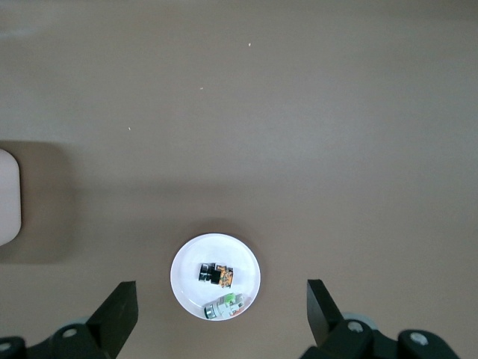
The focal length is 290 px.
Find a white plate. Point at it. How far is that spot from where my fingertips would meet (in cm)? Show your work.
Where the fingertips would meet: pixel (221, 286), depth ≈ 16.4 cm
White plate: pixel (219, 248), depth ≈ 59.7 cm
Forward = object depth - fingertip depth = 59.7 - 16.4 = 43.3 cm
Right of the fingertips ≈ -3.2 cm
Down from the fingertips ≈ 8.0 cm
Distance = √(forward² + right² + down²) = √(43.3² + (-3.2)² + 8.0²) = 44.1 cm
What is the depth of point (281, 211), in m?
0.597
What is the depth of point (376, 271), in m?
0.605
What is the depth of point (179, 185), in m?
0.595
